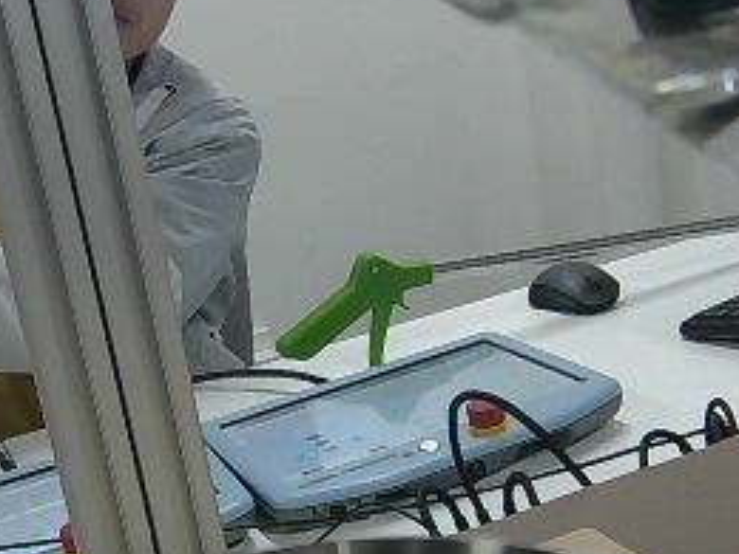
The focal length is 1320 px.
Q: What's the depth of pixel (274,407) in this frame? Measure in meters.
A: 1.122 meters
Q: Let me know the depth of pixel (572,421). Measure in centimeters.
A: 100.2 centimeters
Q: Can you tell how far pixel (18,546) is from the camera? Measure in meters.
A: 0.891 meters
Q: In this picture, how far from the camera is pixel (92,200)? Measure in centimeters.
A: 53.3 centimeters
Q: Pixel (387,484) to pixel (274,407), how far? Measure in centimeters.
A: 21.3 centimeters
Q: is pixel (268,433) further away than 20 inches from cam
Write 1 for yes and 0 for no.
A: 1
